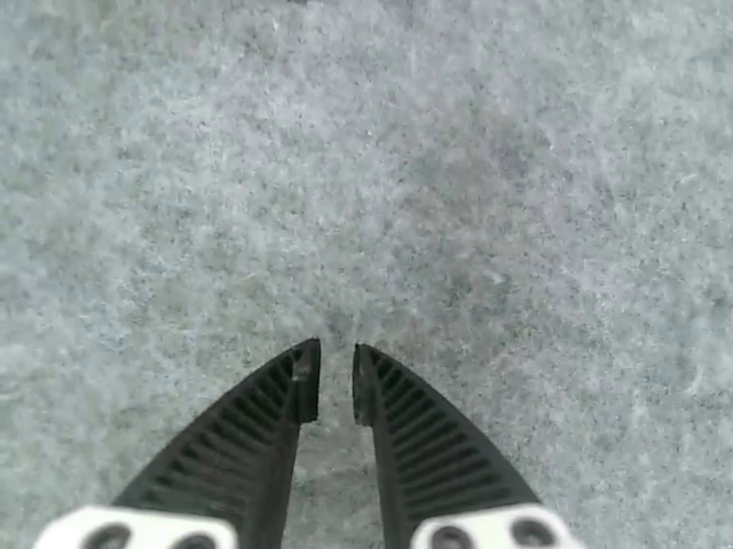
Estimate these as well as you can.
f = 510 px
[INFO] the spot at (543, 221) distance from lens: 17.1 centimetres.
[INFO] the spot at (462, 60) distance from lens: 17.4 centimetres.
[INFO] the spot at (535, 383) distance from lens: 16.1 centimetres.
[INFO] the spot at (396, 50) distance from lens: 17.0 centimetres.
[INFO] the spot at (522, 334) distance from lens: 16.3 centimetres.
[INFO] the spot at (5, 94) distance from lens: 14.1 centimetres.
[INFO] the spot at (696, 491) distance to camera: 16.8 centimetres.
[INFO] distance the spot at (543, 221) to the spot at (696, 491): 10.1 centimetres.
